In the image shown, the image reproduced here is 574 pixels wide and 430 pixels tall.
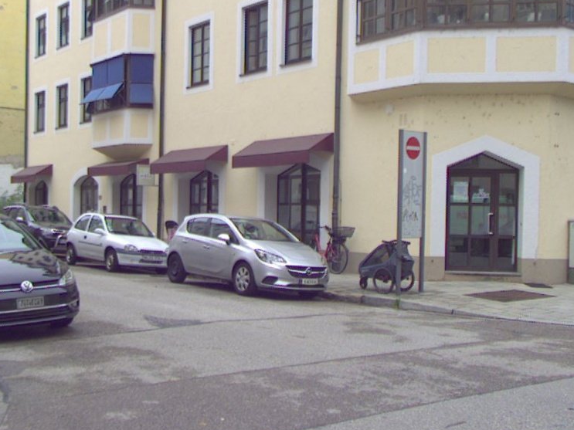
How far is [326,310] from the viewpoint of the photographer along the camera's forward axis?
474 inches

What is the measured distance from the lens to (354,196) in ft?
60.0

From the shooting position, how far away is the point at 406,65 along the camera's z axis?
16.7m

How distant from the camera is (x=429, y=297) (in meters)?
13.8

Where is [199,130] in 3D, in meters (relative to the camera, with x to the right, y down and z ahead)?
(-2.69, -2.47, 23.10)

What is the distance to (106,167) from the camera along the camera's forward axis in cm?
2586

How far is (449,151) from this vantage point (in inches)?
660

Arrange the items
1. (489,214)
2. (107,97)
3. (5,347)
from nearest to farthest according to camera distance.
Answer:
1. (5,347)
2. (489,214)
3. (107,97)

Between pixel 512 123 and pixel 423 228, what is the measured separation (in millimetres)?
3680

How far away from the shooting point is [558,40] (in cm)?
1618

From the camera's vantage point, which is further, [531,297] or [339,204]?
[339,204]

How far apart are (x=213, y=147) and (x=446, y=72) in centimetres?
803

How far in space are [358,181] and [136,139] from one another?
9.65m

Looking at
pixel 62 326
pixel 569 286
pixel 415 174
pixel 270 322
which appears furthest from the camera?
pixel 569 286

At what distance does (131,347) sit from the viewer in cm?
815

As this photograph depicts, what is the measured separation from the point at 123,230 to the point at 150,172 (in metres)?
4.82

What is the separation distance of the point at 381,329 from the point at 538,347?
1907 millimetres

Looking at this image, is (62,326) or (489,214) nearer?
(62,326)

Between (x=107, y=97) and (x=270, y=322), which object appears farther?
(x=107, y=97)

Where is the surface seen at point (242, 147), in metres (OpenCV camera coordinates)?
(-1.28, -1.83, 21.52)

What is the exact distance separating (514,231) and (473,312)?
4873mm

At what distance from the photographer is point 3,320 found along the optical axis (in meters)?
8.38

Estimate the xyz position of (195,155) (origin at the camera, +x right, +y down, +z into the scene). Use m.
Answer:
(-2.67, -1.64, 21.98)
